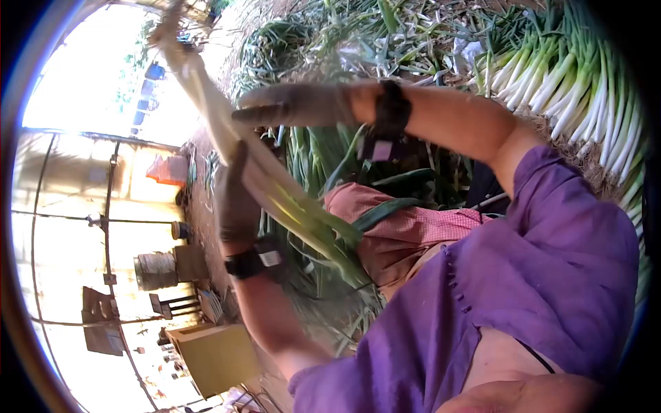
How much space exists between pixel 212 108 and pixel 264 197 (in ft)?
0.499

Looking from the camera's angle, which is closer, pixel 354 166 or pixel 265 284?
pixel 265 284

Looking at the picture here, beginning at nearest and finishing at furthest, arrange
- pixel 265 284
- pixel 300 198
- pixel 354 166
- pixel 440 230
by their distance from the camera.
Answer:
pixel 265 284 → pixel 300 198 → pixel 440 230 → pixel 354 166

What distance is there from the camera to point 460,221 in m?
0.451

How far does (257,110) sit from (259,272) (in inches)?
8.27

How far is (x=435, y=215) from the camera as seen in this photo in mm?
502

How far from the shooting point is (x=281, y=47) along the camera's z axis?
1.656 metres

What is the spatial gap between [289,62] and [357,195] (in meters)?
1.860

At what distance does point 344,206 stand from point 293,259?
0.927 ft

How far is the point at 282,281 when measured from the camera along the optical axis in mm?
283

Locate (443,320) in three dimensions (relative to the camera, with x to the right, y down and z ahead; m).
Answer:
(0.125, 0.129, 0.196)

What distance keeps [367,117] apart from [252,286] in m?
0.269

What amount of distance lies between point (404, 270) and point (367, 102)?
1.367 ft

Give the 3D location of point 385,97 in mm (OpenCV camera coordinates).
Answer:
(52, -115, 195)

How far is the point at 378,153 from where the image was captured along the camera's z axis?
245 mm

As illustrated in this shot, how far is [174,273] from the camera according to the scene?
2.046 m

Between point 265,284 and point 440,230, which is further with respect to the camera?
point 440,230

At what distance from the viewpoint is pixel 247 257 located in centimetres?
26.5

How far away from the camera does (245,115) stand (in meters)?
0.199

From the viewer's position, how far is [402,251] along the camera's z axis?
487 mm

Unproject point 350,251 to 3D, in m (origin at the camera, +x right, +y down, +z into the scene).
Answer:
(0.038, 0.107, 0.512)

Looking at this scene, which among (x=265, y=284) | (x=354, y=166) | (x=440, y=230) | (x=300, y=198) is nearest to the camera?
(x=265, y=284)
